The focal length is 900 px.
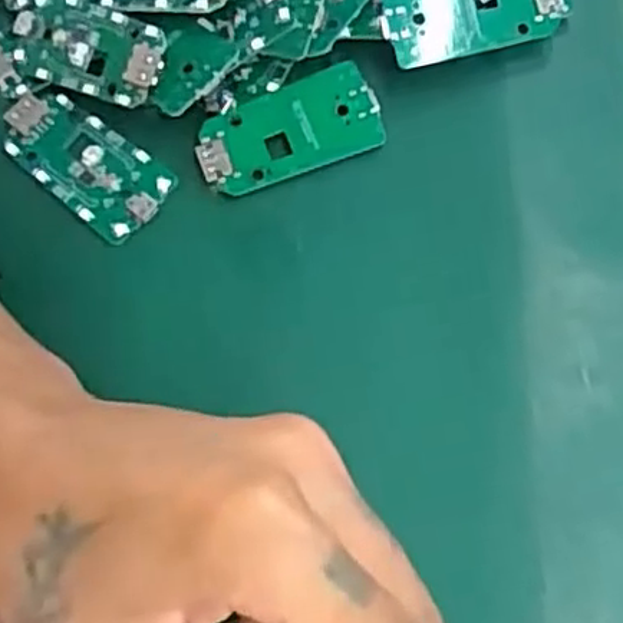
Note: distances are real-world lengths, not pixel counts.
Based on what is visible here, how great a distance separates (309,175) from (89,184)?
0.076m

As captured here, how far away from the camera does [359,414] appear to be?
29.6 centimetres

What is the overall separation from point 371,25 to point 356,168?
0.050m

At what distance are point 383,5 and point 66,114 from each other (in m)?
0.118

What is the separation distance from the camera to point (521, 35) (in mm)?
304

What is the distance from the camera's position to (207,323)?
303 mm

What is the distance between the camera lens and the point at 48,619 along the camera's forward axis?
0.652 ft

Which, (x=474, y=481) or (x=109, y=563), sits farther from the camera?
(x=474, y=481)

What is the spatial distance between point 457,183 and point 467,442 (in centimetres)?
8.8

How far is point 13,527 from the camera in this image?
0.202 m

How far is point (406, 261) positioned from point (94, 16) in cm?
13.7

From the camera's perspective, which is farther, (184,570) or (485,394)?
(485,394)

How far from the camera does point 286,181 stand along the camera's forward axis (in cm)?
30.6

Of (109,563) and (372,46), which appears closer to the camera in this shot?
(109,563)

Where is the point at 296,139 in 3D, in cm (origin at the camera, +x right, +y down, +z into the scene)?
(-0.5, -5.9, 30.6)

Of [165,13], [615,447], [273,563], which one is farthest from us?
[165,13]

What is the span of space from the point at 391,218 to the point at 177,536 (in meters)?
0.152

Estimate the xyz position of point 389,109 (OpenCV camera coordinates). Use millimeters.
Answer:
(27, -71, 310)

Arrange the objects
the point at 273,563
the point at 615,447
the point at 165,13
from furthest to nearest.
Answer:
the point at 165,13
the point at 615,447
the point at 273,563

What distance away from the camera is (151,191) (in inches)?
12.18

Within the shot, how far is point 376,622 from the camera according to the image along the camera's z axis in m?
0.182

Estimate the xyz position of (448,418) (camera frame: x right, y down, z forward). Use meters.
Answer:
(0.045, 0.035, 0.292)

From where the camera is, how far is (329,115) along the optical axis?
0.306m
